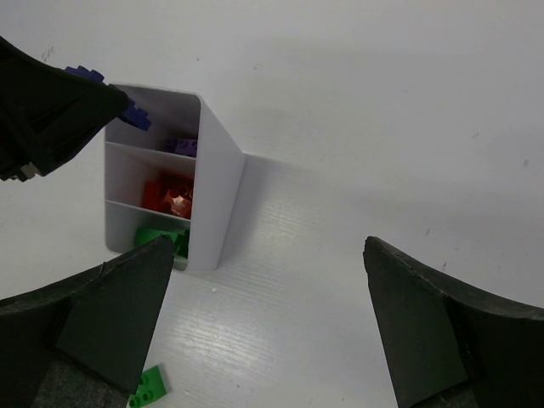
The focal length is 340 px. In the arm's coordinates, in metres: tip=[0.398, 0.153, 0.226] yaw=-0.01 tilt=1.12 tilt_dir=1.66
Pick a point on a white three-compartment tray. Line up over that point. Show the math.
White three-compartment tray: at (137, 161)
Where the gripper would land: (317, 265)
Gap right in the image ≈ -0.174 m
Gap up in the image ≈ 0.103 m
Image right, in the arm's axes = (cos(yaw), sin(yaw)) = (cos(-0.01), sin(-0.01)) = (1.000, -0.010)
Image up, in the arm's axes = (-sin(yaw), cos(yaw)) = (0.010, 1.000)
Move = gap right × image right + gap up × image up = -0.174 × (1.000, -0.010) + 0.103 × (0.010, 1.000) = (-0.173, 0.105) m
Target = tip + move = (0.398, 0.153) + (-0.173, 0.105) = (0.225, 0.258) m
Distance to move = √((-0.173)² + 0.105²) = 0.202 m
Lined up before moving (within 0.02 m)? 0.202 ≥ 0.02, so no
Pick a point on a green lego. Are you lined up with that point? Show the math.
Green lego: at (151, 390)
Where the gripper would land: (317, 265)
Gap right in the image ≈ -0.172 m
Gap up in the image ≈ -0.127 m
Image right, in the arm's axes = (cos(yaw), sin(yaw)) = (cos(-0.01), sin(-0.01)) = (1.000, -0.010)
Image up, in the arm's axes = (-sin(yaw), cos(yaw)) = (0.010, 1.000)
Move = gap right × image right + gap up × image up = -0.172 × (1.000, -0.010) + (-0.127) × (0.010, 1.000) = (-0.173, -0.125) m
Target = tip + move = (0.398, 0.153) + (-0.173, -0.125) = (0.225, 0.028) m
Distance to move = √((-0.173)² + (-0.125)²) = 0.213 m
Lined up (within 0.02 m)? 0.213 ≥ 0.02, so no
